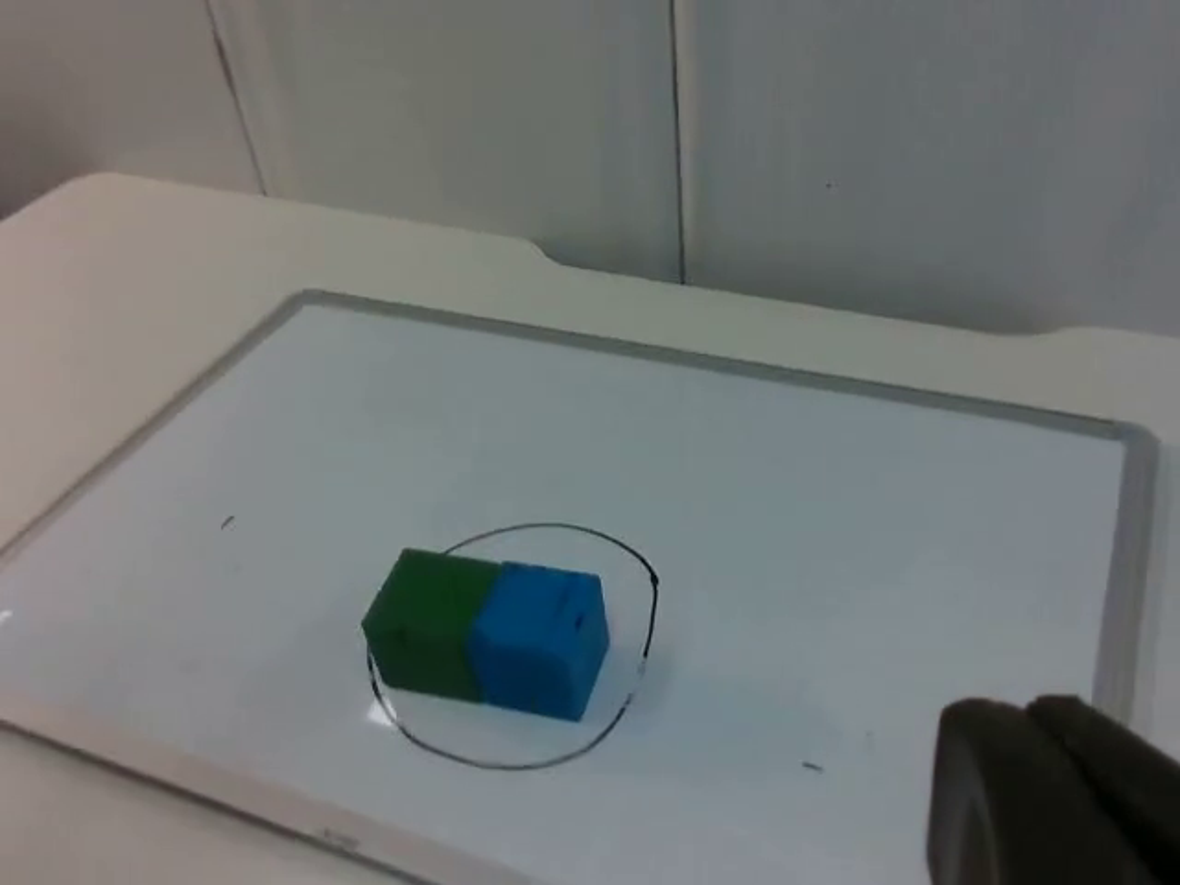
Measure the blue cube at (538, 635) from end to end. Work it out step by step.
Physical span ≈ 6.6 cm
Endpoints: (523, 711), (553, 568)
Span in pixels = √((553 - 523)² + (711 - 568)²) = 146 px
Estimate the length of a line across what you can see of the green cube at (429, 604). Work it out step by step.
Physical span ≈ 6.3 cm
Endpoints: (416, 689), (438, 555)
Span in pixels = √((438 - 416)² + (689 - 555)²) = 136 px
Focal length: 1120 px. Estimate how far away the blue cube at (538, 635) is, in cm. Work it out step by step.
Depth = focal length × physical span / span in pixels = 1120 × 6.6 / 146 = 50.6 cm
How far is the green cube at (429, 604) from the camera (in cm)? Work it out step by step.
Depth = focal length × physical span / span in pixels = 1120 × 6.3 / 136 = 51.9 cm
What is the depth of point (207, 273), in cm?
87.6
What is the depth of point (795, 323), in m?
0.753
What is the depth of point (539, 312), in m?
0.792
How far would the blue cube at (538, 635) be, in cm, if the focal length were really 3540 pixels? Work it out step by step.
Depth = focal length × physical span / span in pixels = 3540 × 6.6 / 146 = 160.0 cm
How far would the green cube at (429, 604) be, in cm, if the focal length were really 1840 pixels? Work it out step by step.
Depth = focal length × physical span / span in pixels = 1840 × 6.3 / 136 = 85.2 cm
